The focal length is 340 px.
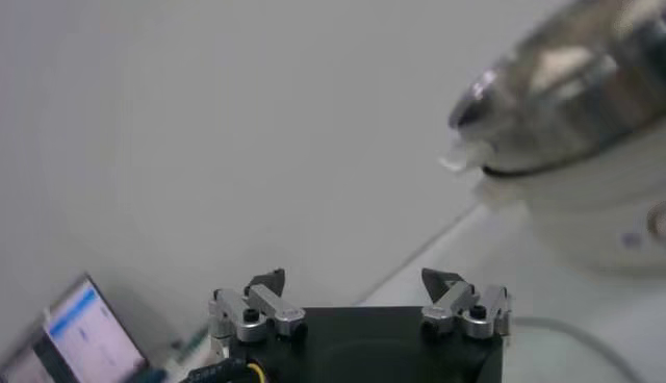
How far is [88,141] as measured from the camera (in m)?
0.713

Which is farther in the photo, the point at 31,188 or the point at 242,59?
the point at 31,188

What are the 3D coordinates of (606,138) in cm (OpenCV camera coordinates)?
(21.5, -4.4, 26.9)

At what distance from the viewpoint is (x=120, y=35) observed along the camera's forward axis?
0.667 m

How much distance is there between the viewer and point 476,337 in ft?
0.492

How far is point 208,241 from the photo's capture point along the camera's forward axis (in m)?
0.750

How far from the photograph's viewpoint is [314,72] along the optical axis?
26.29 inches

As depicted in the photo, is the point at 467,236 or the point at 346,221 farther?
the point at 346,221

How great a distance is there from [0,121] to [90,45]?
258 millimetres

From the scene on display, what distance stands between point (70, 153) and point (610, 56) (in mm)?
900

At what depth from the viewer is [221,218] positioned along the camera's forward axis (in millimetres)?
738

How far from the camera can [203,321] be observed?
78.7cm

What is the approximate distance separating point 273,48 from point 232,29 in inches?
3.37

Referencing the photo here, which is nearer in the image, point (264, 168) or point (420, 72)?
point (420, 72)

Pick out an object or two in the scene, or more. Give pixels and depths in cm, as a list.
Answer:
- steamer (583,95): 25.9 cm

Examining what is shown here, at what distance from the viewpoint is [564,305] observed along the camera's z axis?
36.8cm

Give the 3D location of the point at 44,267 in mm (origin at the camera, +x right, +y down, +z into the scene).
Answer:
(-673, 169, 779)

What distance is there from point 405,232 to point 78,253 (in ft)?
2.411
